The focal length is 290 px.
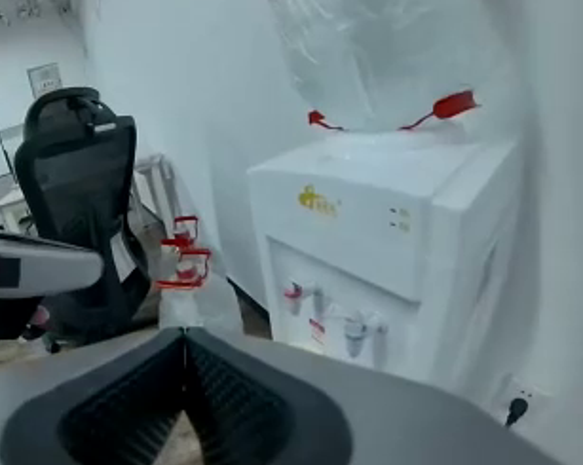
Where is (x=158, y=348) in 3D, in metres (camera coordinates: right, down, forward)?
(-0.043, 0.042, 0.091)

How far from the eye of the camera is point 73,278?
0.128 meters

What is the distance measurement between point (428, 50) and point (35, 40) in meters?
3.987

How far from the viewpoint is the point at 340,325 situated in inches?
16.84

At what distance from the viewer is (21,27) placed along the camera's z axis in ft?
5.786

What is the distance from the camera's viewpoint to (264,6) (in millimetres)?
569

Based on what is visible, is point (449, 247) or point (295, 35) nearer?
point (449, 247)

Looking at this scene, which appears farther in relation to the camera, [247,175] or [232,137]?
[232,137]

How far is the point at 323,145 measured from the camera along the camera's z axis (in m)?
0.381

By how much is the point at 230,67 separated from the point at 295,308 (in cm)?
71.3

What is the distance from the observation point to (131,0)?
3.420 ft

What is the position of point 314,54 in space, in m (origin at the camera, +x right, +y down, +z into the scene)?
(0.036, -0.196, 0.294)

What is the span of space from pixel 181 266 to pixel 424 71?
28.78 inches

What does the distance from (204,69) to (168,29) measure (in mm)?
330

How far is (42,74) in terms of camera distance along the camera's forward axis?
7.000 ft

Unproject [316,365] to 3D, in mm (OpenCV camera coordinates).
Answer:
(9, 42, 93)

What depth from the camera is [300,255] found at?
1.348 ft

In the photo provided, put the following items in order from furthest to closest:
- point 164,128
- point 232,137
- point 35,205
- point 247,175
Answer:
point 164,128 → point 232,137 → point 35,205 → point 247,175

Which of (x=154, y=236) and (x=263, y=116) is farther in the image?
(x=154, y=236)

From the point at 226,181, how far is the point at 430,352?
3.067ft

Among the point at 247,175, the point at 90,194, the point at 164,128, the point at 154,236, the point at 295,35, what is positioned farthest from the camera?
the point at 154,236

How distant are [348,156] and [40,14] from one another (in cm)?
406.8

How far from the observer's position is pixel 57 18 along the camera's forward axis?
200.8 centimetres
